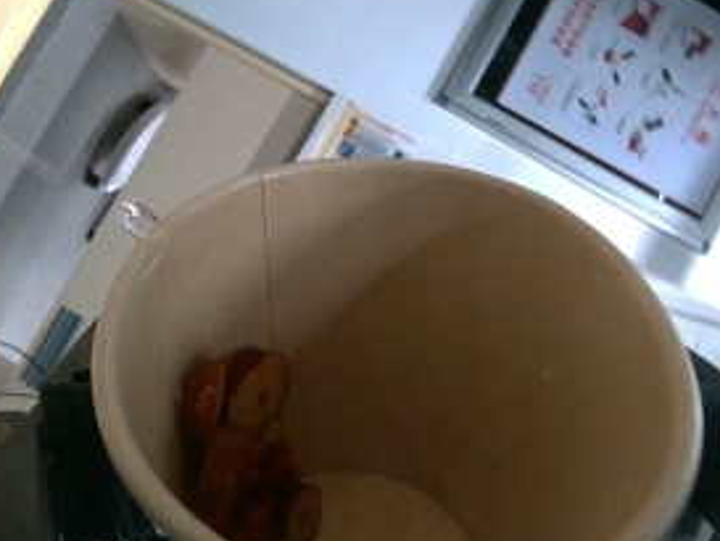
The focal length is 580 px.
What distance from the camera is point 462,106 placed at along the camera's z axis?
1468 mm

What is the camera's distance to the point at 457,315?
114mm

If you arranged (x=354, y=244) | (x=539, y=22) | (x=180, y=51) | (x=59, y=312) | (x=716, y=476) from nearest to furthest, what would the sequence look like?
(x=716, y=476), (x=354, y=244), (x=59, y=312), (x=539, y=22), (x=180, y=51)

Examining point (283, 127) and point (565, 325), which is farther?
point (283, 127)

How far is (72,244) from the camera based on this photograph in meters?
1.988

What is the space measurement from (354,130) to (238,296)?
144.9 cm

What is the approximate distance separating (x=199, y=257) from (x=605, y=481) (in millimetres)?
67

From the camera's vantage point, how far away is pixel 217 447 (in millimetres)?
90

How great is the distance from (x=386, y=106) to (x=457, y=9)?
31.0 cm

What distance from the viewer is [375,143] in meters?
1.504

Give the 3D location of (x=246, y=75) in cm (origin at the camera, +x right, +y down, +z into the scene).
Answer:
(-29.3, -50.0, 145.5)

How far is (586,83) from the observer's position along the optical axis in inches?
59.00

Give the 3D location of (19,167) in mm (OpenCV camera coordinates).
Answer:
(-918, -278, 1469)

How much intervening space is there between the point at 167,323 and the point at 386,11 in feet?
5.063

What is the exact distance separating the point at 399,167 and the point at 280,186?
2.0 cm

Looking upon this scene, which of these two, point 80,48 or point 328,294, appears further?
point 80,48

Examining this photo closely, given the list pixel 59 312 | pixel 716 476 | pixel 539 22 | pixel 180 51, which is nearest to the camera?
pixel 716 476

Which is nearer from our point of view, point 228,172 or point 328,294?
point 328,294

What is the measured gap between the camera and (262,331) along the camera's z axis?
0.114 meters

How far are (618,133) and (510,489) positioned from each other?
1573mm

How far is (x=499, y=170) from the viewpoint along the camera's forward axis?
1.481 metres

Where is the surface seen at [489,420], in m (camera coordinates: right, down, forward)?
(0.025, 0.030, 0.116)

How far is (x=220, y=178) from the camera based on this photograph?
143.0 centimetres
